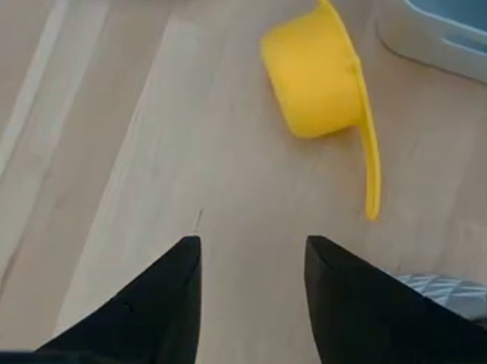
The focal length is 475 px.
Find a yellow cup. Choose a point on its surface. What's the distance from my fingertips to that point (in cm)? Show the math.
Where the fingertips would meet: at (250, 253), depth ~ 11.0 cm
Yellow cup: at (320, 86), depth ~ 28.0 cm
Forward = object depth - fingertip depth = 28.0 - 11.0 = 17.0 cm
Right of the fingertips ~ 5.7 cm
Down from the fingertips ~ -6.9 cm
Distance = sqrt(forward**2 + right**2 + down**2) = sqrt(17.0**2 + 5.7**2 + (-6.9)**2) = 19.2 cm
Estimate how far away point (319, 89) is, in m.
0.28
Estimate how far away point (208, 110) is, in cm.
34.9
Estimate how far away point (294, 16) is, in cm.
34.9
